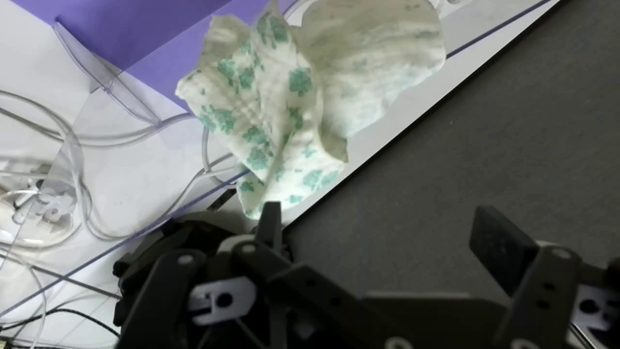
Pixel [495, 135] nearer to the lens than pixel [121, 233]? Yes.
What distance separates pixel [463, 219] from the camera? 0.569 m.
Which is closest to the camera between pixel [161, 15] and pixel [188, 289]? Pixel [188, 289].
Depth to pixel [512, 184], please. 0.541 m.
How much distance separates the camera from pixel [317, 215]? 0.785 m.
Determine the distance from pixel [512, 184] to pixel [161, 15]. 0.582 m.
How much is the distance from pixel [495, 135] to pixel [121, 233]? 0.736 m.
